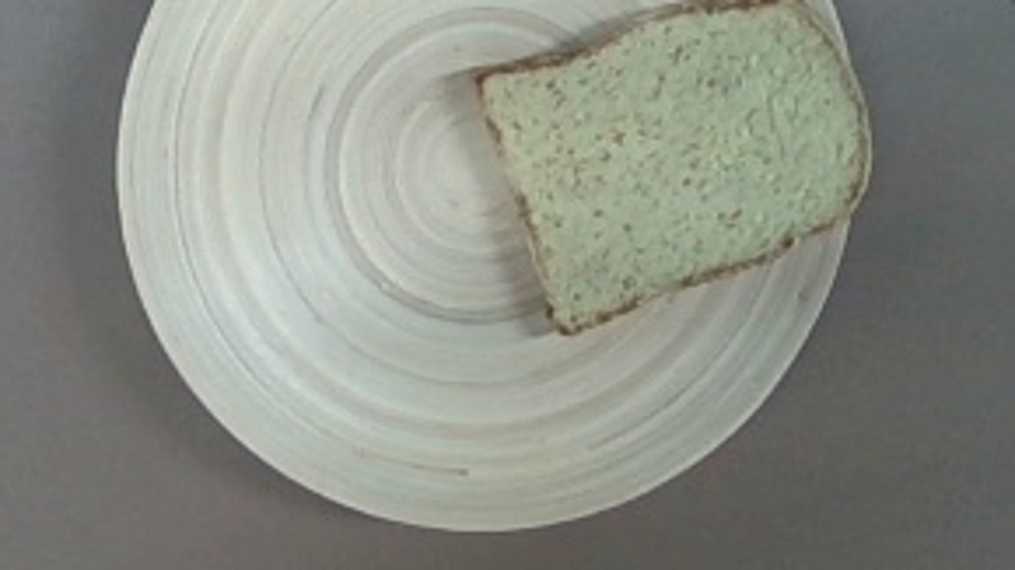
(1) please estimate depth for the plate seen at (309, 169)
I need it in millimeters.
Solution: 571 mm.
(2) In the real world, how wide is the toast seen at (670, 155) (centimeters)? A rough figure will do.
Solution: 14 cm.
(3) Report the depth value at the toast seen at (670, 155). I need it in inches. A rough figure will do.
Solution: 22 in.
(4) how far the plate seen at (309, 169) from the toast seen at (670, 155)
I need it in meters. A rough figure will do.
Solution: 0.15 m.
